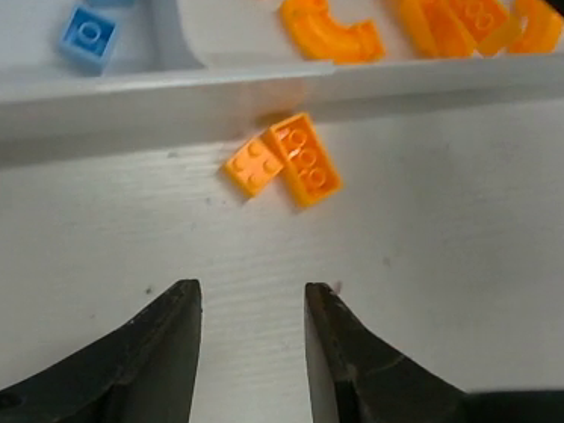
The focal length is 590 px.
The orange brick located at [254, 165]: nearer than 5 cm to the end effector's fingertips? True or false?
false
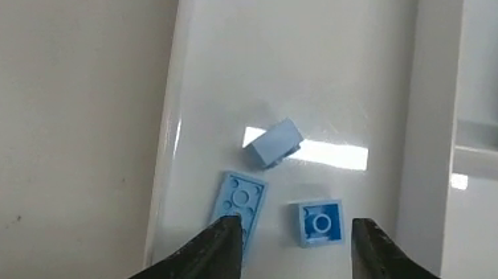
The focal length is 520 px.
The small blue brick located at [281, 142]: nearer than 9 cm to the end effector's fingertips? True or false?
true
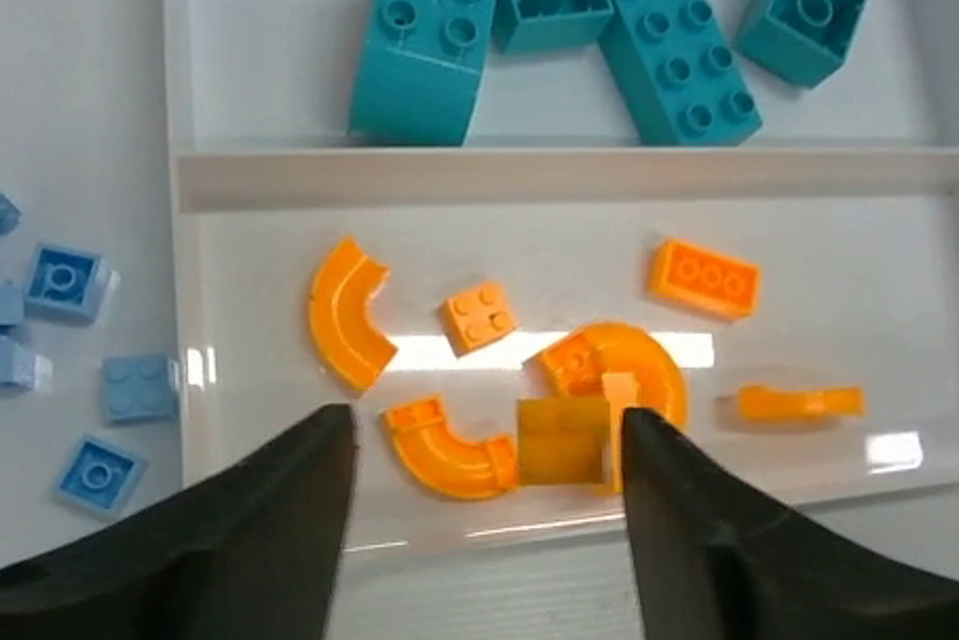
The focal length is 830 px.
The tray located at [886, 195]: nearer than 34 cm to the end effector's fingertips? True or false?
true
